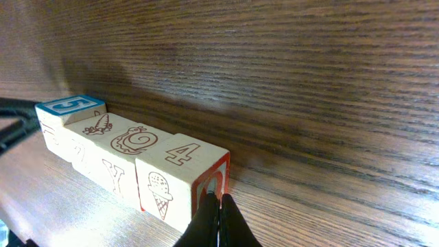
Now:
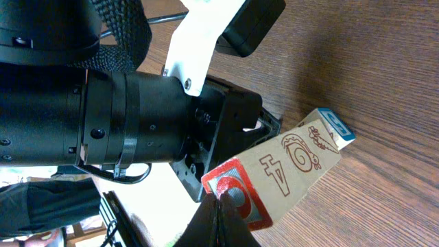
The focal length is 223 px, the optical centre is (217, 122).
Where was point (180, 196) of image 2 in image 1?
[61, 221]
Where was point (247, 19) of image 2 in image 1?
out of view
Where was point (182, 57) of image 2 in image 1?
out of view
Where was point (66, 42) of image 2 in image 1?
out of view
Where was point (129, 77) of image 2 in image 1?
out of view
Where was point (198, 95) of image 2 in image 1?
out of view
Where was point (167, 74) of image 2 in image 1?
out of view
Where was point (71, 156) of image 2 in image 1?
moved
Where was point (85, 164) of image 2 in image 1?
moved
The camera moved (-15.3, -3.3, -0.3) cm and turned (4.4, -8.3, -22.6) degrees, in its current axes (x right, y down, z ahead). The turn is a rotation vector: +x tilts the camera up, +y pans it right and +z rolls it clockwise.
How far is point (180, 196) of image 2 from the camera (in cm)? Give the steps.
Match in image 1: (61, 221)
Lens distortion: small
Without the rotation = (61, 221) rotated by (-4.4, 8.3, 22.6) degrees = (75, 173)
Disparity in x = 75 - 180 = -105 px
Pixels from centre = 75 - 217 = -142 px
Depth = (focal length × move right - pixels from centre × move ahead) / disparity = (223 × (-15.3) - (-142) × (-0.3)) / (-105) = (-3411.9 - 42.6) / (-105) = -3454.5 / (-105) = 32.9 cm
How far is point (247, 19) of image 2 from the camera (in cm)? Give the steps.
Match in image 1: out of view, so can't triangulate
Depth by eye ≈ 12.5 cm
